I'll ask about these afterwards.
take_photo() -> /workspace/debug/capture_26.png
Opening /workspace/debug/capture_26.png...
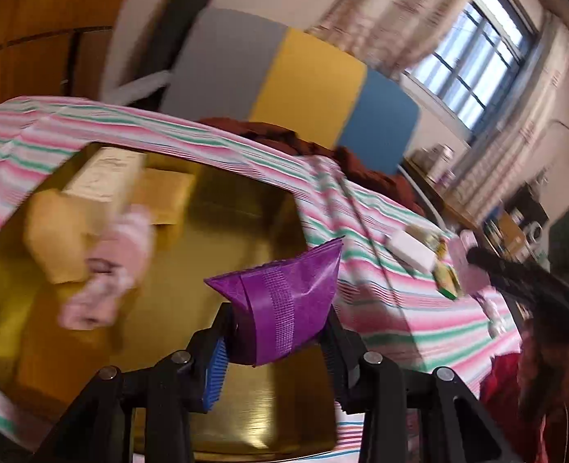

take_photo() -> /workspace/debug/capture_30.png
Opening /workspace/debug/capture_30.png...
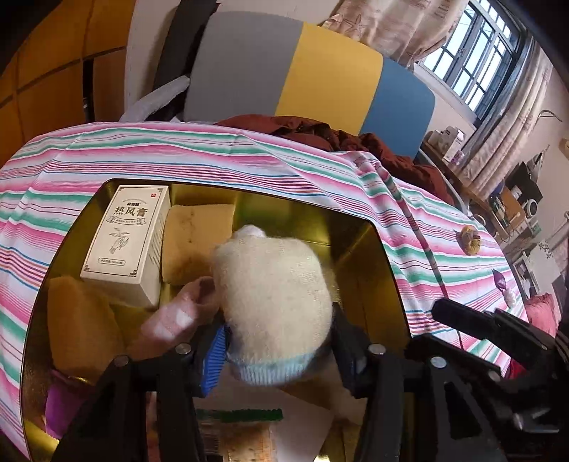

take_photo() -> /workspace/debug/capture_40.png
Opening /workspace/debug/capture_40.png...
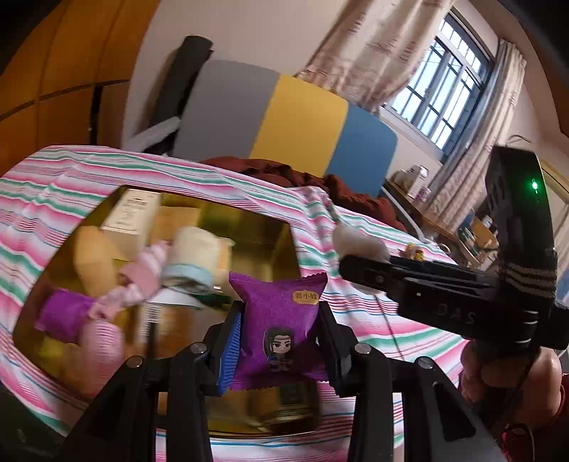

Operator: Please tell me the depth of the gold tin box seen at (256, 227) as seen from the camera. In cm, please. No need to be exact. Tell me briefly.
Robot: 32 centimetres, roughly.
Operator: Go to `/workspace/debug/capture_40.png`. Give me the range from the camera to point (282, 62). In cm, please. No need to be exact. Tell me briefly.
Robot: Its depth is about 88 centimetres.
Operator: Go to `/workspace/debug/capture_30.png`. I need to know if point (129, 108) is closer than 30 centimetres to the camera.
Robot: Nope.
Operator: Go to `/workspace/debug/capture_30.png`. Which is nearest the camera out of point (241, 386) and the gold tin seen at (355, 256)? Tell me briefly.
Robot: Point (241, 386), by the look of it.
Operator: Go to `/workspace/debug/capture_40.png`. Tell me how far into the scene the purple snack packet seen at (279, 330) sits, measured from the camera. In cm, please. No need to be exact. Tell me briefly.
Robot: It's about 10 centimetres away.
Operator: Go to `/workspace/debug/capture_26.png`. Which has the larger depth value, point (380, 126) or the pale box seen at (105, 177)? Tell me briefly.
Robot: Point (380, 126) sits farther back.
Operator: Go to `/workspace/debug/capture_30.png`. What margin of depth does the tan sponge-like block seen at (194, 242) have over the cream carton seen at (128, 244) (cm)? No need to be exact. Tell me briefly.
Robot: by 4 centimetres
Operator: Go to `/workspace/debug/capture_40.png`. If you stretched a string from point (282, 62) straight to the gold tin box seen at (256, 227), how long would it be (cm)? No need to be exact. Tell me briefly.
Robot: Around 113 centimetres, point to point.
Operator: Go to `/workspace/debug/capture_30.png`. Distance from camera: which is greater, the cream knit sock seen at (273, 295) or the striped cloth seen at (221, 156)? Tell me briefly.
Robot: The striped cloth sits farther back.
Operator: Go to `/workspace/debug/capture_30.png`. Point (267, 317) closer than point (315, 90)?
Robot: Yep.
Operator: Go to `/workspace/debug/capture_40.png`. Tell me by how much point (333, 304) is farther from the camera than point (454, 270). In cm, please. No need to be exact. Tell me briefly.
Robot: Point (333, 304) is 16 centimetres farther back.
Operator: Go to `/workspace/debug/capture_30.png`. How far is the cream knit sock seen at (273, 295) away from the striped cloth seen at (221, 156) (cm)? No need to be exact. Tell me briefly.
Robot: Just about 26 centimetres.
